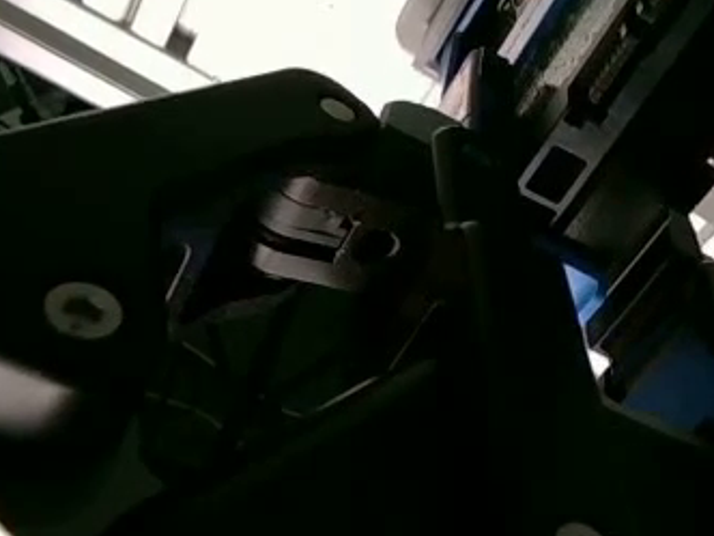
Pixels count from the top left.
Which one is closer to the lens, point [29, 9] or point [429, 371], in this image? Tell me briefly.
Answer:
Point [429, 371], it seems.
Which object lies further away from the lens, point [117, 41] or point [164, 179]? Answer in a sentence.
Answer:
Point [117, 41] sits farther back.
Is the camera closer to point [267, 164] than to point [566, 472]? Yes or no?
Answer:
no
Is the gap between the camera and point [151, 233] smaller than 0.04 m? Yes or no?
Answer:
no
Please compute the straight-line distance between point [566, 472] and point [117, 41]. Answer in a sentence.
Answer:
They're about 0.277 m apart.
Please compute the straight-line distance between point [429, 371] and point [267, 164]. Answer in a sentence.
Answer:
I get 0.031 m.
